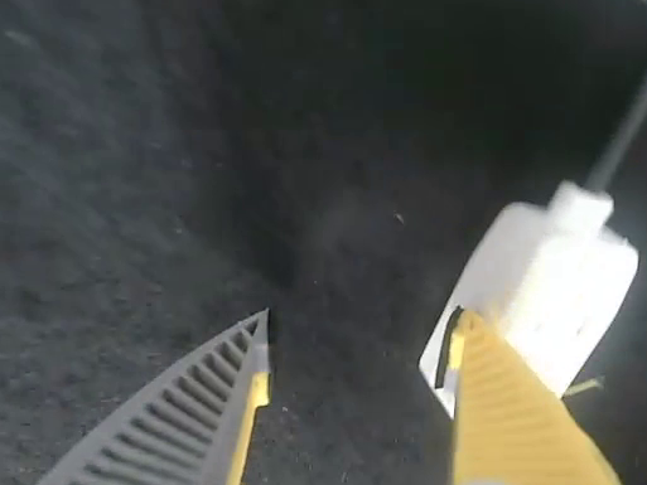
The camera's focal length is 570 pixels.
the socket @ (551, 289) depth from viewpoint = 0.124m
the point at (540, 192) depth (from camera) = 0.116m
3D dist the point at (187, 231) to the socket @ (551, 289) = 0.078m
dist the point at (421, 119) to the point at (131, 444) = 0.071m
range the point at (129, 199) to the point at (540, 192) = 0.079m
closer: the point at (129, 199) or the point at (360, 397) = the point at (129, 199)
